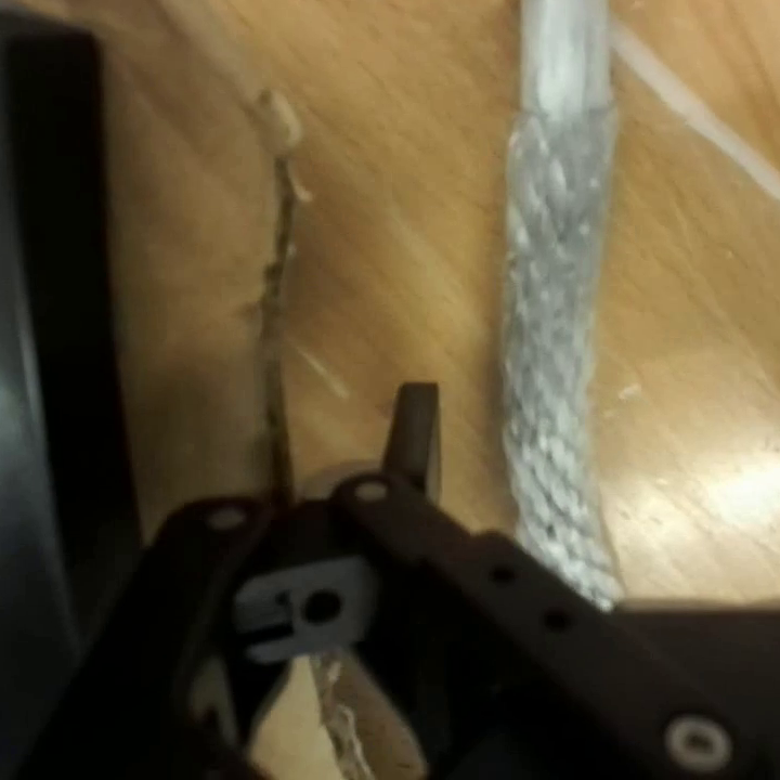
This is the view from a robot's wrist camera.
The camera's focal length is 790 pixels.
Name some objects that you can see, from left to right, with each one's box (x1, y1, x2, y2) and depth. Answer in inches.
brown cardboard piece: [24, 0, 339, 780]; 3.8 in
gray braided rope: [503, 0, 621, 607]; 5.3 in

